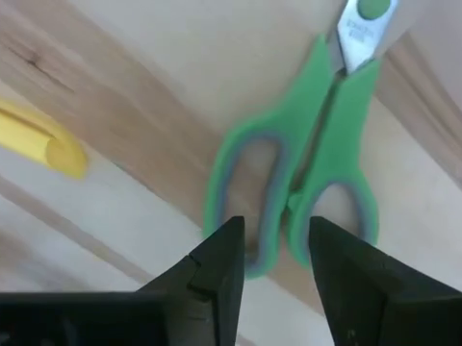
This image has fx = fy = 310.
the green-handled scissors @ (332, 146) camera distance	5 inches.
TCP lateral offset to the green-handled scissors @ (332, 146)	1 inch to the right.
